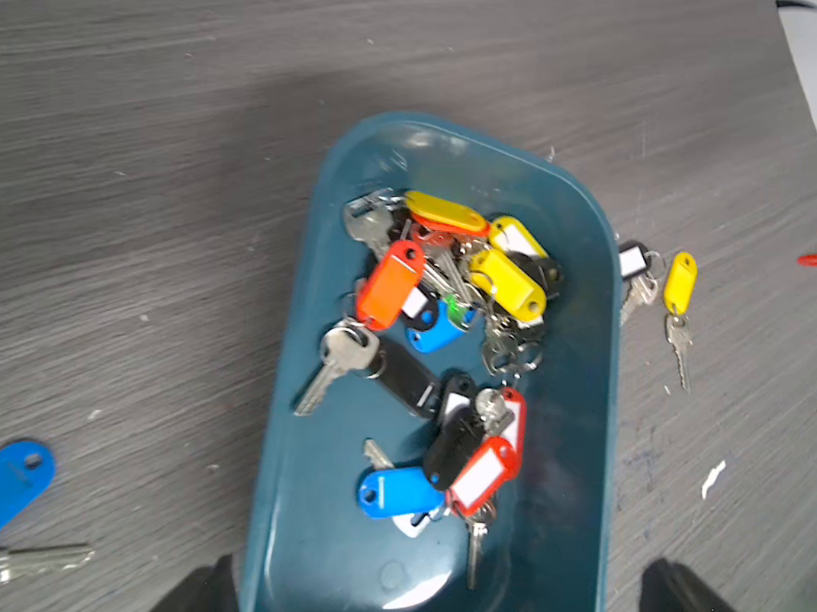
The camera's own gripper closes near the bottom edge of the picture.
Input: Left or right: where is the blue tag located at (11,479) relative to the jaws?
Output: Left
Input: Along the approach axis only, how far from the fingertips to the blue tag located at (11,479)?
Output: 8.9 centimeters
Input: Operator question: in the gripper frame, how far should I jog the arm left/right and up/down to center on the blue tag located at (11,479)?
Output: 16.4 centimeters to the left, 5.9 centimeters down
